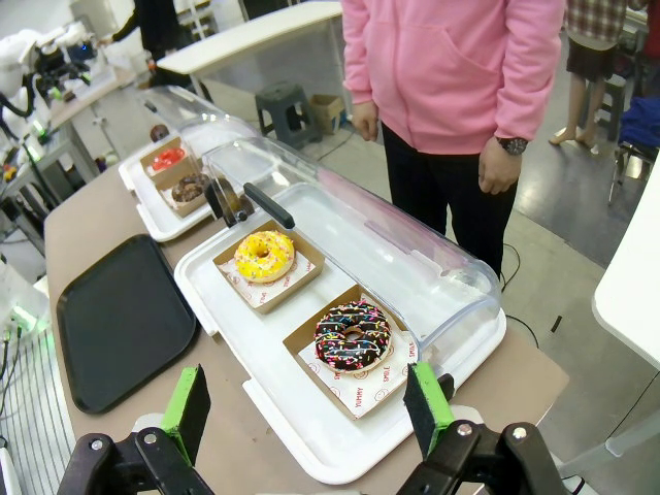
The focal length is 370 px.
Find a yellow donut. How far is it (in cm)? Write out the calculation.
Pixel: (264, 255)
Endpoints: (235, 262), (293, 251)
Size in pixels = sqrt((293 - 235)^2 + (262 - 251)^2) = 59 px
Actual size ≈ 9.3 cm
Distance from the camera = focal length * actual size / size in pixels = 370 * 9.3 / 59 = 58.3 cm
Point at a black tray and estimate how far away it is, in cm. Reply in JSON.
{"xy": [127, 322], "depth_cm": 57.6}
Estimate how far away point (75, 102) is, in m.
1.99
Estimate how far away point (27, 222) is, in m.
1.68
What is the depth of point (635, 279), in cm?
43.6
